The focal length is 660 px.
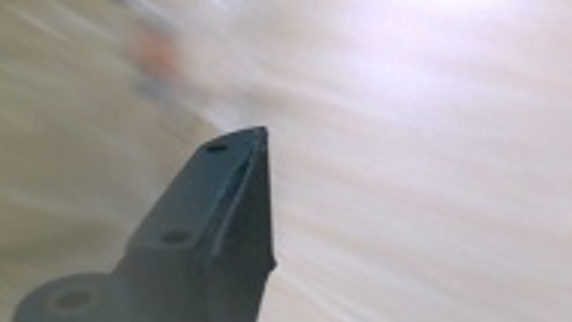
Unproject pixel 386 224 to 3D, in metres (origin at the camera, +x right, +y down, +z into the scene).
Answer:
(0.040, 0.025, 0.253)

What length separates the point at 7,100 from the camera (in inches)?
9.16

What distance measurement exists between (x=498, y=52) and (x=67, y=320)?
0.29m

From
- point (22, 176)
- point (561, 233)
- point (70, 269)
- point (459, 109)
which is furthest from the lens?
point (459, 109)

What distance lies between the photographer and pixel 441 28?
0.35 meters

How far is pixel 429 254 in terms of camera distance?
23.8cm

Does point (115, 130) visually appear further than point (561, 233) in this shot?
Yes

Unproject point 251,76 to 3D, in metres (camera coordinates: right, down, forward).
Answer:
(-0.017, -0.045, 0.349)

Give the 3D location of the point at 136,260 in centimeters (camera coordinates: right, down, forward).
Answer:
(-1.6, 1.1, 7.4)

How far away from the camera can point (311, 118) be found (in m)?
0.31

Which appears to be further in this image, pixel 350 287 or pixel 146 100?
pixel 146 100

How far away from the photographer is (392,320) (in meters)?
0.22

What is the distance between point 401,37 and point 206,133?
0.12 meters

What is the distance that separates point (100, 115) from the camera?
250mm

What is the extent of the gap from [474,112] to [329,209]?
0.08 metres

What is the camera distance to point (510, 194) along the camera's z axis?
251 mm

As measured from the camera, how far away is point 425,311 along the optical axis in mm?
221

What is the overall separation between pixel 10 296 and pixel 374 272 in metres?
0.14

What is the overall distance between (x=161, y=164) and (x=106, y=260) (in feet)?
0.14

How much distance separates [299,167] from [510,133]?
93mm

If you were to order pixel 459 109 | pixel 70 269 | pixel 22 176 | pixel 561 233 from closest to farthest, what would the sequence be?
pixel 561 233 < pixel 22 176 < pixel 70 269 < pixel 459 109

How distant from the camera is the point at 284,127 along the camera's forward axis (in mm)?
311

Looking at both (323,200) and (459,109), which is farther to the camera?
(459,109)
